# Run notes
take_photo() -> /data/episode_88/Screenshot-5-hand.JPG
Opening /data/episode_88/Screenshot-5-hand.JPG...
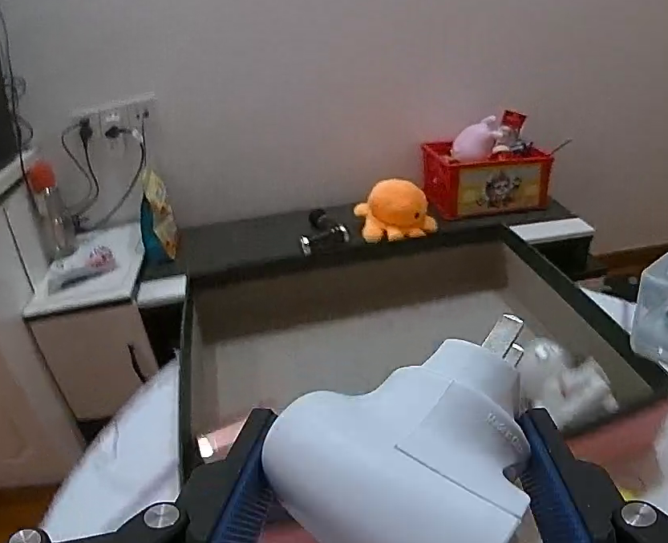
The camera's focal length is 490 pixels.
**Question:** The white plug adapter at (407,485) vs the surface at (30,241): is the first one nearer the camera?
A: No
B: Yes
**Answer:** B

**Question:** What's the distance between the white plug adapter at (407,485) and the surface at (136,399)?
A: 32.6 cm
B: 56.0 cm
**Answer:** A

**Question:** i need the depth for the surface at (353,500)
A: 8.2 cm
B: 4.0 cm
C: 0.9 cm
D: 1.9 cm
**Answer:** A

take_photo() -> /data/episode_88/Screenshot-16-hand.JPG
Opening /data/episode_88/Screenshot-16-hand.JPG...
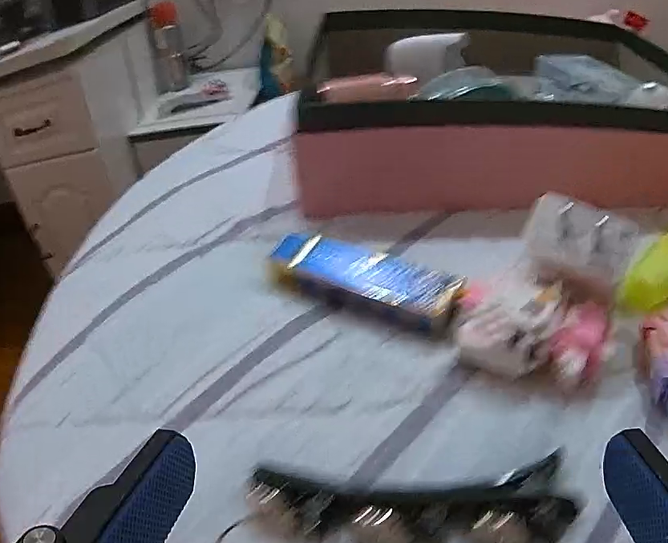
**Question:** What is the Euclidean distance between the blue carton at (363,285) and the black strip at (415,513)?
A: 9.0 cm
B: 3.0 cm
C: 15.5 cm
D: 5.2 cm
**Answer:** A

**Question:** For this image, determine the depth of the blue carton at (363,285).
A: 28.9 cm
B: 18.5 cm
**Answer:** B

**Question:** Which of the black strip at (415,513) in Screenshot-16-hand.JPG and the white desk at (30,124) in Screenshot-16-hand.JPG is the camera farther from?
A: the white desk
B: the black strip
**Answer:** A

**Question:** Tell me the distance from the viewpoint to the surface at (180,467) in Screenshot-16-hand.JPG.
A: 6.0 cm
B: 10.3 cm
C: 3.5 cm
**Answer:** B

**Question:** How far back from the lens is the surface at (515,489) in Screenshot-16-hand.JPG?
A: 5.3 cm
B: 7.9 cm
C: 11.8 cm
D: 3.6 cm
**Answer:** C

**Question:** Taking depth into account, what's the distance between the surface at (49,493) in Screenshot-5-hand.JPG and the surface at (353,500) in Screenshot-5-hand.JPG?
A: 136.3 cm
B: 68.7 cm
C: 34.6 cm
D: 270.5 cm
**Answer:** A

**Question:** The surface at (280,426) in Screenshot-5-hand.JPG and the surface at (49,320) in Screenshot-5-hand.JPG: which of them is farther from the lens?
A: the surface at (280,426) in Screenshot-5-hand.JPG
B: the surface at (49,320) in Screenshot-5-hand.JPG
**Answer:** B

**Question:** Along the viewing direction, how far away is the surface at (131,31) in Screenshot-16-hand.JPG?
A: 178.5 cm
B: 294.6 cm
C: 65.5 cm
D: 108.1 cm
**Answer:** D

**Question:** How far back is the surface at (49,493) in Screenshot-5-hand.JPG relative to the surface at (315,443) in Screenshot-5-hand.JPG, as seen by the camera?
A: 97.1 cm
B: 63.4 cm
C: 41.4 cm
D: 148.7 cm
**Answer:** A

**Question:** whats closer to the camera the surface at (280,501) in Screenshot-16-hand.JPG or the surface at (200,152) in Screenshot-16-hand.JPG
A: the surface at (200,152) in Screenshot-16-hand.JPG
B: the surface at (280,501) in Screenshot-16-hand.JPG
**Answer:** B

